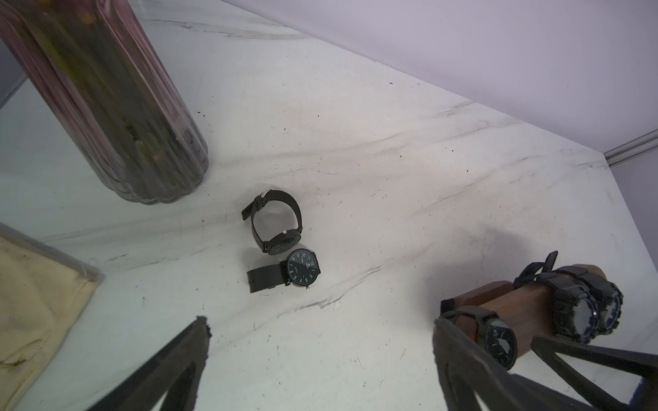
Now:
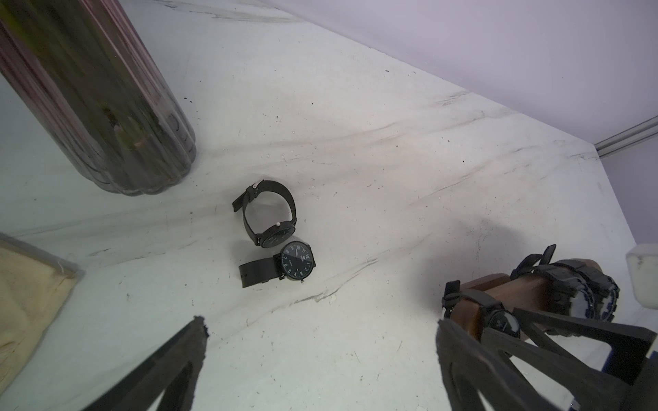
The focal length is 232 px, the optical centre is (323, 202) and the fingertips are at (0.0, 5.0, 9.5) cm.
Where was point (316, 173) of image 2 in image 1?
[322, 182]
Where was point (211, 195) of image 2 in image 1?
[221, 203]
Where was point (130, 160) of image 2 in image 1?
[148, 172]
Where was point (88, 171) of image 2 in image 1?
[110, 181]
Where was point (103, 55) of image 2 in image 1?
[130, 81]
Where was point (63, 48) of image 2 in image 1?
[97, 75]
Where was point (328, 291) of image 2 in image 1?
[332, 298]
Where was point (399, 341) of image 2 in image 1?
[402, 349]
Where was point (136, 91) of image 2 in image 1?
[157, 110]
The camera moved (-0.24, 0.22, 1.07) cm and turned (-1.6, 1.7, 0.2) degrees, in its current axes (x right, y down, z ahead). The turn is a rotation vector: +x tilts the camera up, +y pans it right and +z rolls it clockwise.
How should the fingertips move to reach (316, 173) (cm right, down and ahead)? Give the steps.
Same point in image 1: (322, 182)
Lens distortion: small
With the camera's turn undone = (322, 182) rotated by (1.6, -1.7, -0.2) degrees = (315, 175)
Disparity in y = 175 - 173 = 2 px, too small to triangulate
Depth ≈ 31.7 cm
Right of the camera ≈ -0.9 cm
Down from the camera ≈ -3.8 cm
Offset = (right, down, depth) - fingertips = (-0.9, -3.8, 31.7) - (0.0, 5.0, 9.5) = (-0.9, -8.8, 22.2) cm
If I closed now, would that point be between the fingertips? no
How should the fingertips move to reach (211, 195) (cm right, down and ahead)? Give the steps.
Same point in image 1: (221, 203)
Lens distortion: small
With the camera's turn undone = (221, 203) rotated by (1.6, -1.7, -0.2) degrees = (213, 197)
Disparity in x = 213 - 211 = 2 px, too small to triangulate
Depth ≈ 26.4 cm
Right of the camera = (x - centre x) * depth / focal length = (211 - 323) * 26.4 / 232 = -12.7 cm
Down from the camera = (y - centre y) * depth / focal length = (195 - 202) * 26.4 / 232 = -0.8 cm
Offset = (right, down, depth) - fingertips = (-12.7, -0.8, 26.4) - (0.0, 5.0, 9.5) = (-12.7, -5.8, 16.9) cm
If I closed now, would that point be between the fingertips? no
